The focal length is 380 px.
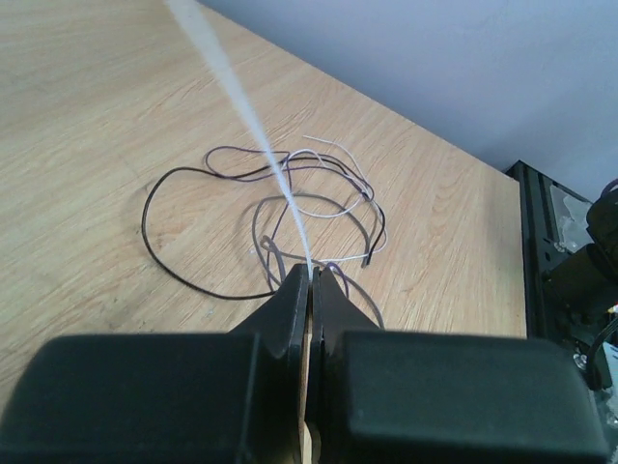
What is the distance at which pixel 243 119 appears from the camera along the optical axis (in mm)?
453

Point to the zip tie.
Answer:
(262,135)

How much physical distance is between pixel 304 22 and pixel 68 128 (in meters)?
0.455

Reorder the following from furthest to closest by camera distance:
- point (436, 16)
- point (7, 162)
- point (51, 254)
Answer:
point (436, 16) > point (7, 162) > point (51, 254)

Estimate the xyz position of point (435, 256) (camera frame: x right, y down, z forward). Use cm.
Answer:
(13.6, 2.5, 41.0)

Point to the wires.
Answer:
(319, 198)

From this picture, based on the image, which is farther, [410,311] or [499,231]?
[499,231]

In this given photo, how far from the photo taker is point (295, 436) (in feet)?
0.236

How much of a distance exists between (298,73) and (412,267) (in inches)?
14.42

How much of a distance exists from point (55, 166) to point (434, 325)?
354 mm

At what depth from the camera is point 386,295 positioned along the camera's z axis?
13.68 inches

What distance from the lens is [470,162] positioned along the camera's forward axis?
1.953ft

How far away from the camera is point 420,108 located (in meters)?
0.662

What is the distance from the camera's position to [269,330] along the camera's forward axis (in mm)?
82

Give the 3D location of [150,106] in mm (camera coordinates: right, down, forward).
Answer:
(-172, -137, 406)

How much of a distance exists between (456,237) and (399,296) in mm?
142

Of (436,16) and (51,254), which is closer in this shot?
(51,254)

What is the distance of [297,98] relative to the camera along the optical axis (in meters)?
0.533

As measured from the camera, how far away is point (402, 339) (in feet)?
0.111
